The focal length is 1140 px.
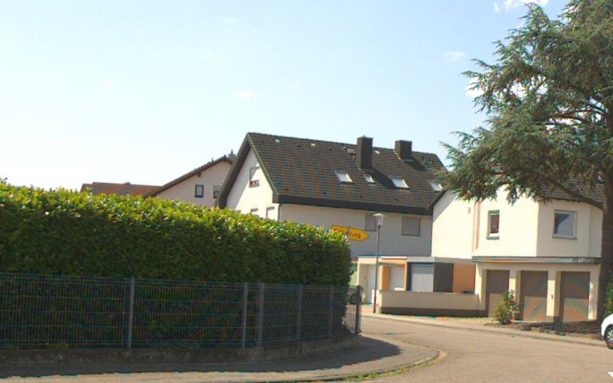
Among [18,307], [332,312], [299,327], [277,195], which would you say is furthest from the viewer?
[277,195]

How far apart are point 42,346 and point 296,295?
542 centimetres

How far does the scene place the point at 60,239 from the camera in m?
17.6

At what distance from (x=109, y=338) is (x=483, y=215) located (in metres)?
47.2

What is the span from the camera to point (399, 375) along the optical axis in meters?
18.7

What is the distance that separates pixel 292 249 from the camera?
21623 millimetres

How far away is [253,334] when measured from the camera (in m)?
20.4

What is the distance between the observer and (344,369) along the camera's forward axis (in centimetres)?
1941

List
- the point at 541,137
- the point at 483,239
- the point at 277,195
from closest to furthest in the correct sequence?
the point at 541,137 → the point at 483,239 → the point at 277,195

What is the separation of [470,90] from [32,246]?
28485 mm

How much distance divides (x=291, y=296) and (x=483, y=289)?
32.0 meters

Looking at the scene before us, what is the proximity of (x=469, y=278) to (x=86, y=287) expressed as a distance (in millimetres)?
41302

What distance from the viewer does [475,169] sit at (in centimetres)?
4034

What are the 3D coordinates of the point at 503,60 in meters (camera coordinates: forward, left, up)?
(41.85, -7.22, 4.62)

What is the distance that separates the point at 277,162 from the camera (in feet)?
258

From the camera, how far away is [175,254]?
18.8 m

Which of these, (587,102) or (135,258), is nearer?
(135,258)

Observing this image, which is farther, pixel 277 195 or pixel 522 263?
pixel 277 195

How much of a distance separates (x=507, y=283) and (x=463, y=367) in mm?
30980

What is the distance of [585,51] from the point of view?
122ft

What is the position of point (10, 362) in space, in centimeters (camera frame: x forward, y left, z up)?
(1669, 413, -231)

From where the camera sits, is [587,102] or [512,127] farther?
[587,102]

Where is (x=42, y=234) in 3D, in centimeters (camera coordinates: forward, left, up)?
(1750, 385, -63)
